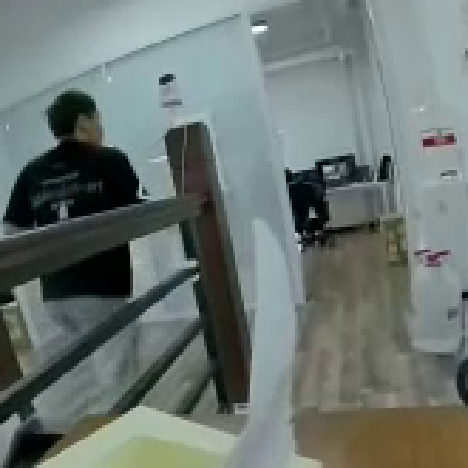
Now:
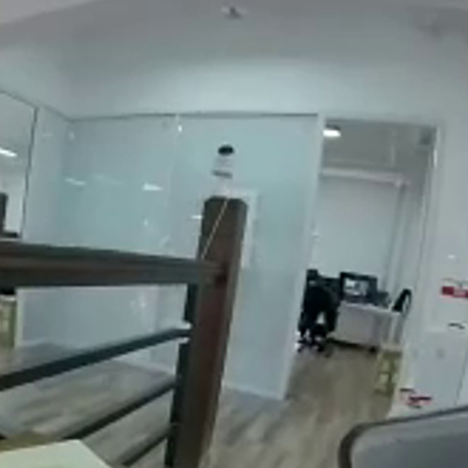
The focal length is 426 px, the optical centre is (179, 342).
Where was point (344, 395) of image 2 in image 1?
[362, 279]
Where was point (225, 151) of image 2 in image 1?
[166, 80]
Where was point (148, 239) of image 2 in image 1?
hidden
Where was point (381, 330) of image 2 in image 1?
[374, 204]
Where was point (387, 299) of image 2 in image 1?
[369, 171]
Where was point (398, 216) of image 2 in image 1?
[353, 87]
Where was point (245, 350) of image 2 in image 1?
[253, 268]
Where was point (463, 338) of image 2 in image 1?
[460, 184]
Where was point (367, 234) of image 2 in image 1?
[328, 114]
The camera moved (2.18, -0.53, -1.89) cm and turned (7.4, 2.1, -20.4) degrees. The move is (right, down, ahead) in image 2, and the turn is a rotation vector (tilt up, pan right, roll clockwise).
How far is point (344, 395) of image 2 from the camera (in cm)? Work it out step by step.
Same point in image 1: (362, 279)
Lens distortion: too large to triangulate
Depth by eye ≈ 387.1 cm
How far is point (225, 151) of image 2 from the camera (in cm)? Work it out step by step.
Same point in image 1: (166, 80)
Lens distortion: too large to triangulate
Depth by eye ≈ 149.4 cm
